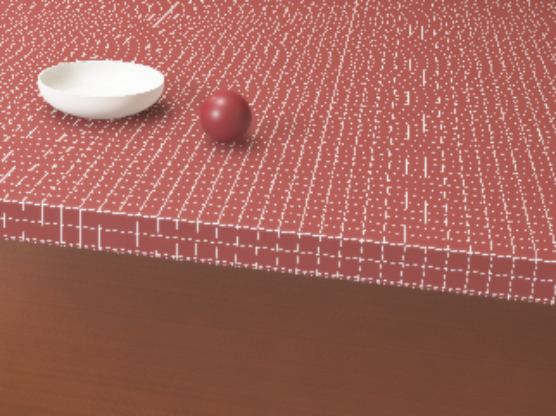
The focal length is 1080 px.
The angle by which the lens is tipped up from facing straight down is 67 deg.
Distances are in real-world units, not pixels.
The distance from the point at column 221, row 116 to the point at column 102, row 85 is 166 millimeters.
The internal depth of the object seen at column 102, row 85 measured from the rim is 19 millimeters.
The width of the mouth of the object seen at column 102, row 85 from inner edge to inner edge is 100 millimeters.
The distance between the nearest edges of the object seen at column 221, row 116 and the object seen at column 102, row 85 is 53 millimeters.
